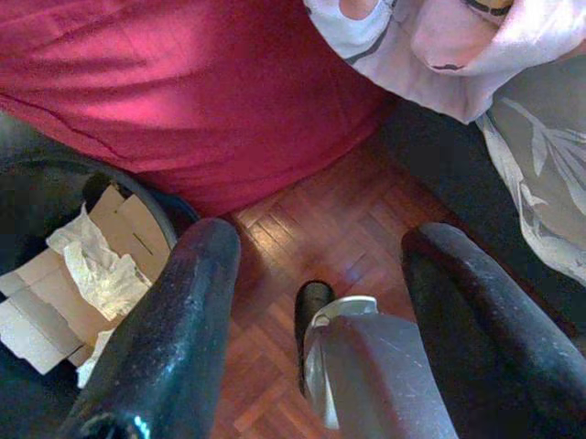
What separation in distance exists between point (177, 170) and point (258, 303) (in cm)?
32.1

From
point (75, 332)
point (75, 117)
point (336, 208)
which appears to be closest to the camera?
point (75, 117)

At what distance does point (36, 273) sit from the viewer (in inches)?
19.57

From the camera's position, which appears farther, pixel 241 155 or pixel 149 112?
pixel 241 155

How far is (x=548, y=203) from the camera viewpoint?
0.363 meters

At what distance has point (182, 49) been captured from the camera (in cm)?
25.4

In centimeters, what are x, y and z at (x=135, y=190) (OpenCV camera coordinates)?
(-16.5, -3.0, 38.7)

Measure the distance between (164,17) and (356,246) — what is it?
1.587ft

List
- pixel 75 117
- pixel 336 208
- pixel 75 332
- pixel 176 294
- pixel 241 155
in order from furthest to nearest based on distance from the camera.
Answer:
pixel 336 208, pixel 75 332, pixel 241 155, pixel 75 117, pixel 176 294

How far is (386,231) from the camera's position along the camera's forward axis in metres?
0.637

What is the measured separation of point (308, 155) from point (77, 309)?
1.280 feet

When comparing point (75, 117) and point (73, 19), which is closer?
point (73, 19)

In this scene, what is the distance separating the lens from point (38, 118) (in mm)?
261

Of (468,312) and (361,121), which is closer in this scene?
(468,312)

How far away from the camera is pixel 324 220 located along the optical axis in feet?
2.106

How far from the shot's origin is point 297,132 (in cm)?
44.7

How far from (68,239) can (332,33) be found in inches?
17.78

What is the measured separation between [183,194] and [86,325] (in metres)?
0.246

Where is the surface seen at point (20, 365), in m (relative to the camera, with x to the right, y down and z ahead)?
(-0.339, 0.184, 0.456)

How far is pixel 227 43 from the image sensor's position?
0.271m

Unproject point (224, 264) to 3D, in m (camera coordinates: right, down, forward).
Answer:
(-0.015, 0.010, 0.081)

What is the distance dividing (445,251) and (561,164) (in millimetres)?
321

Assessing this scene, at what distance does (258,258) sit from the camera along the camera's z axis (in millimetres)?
641
